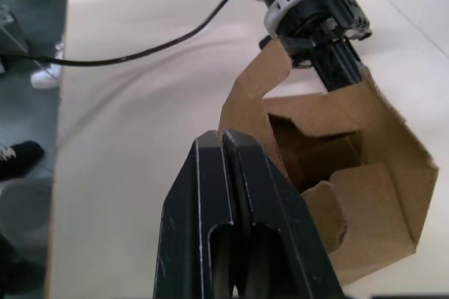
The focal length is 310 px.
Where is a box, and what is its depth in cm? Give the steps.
Location: (364, 175)
Edges: (258, 55), (414, 251)
Span in the image = sqrt((414 - 258)^2 + (251 - 55)^2) = 251 px
Actual span ≈ 11.2 cm
Depth = focal length * actual span / span in the image = 310 * 11.2 / 251 = 13.8 cm
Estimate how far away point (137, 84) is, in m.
0.281
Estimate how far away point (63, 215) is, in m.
0.211
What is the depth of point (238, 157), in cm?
7.3
